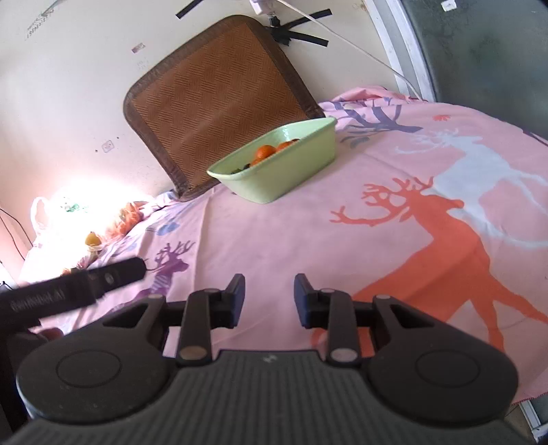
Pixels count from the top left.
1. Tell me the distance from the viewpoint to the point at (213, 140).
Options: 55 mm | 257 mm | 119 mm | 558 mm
558 mm
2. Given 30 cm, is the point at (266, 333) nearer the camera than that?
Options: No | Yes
Yes
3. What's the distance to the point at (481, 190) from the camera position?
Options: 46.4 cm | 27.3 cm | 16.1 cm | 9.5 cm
16.1 cm
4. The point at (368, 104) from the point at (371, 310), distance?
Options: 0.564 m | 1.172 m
0.564 m
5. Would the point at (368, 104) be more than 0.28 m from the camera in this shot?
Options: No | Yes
Yes
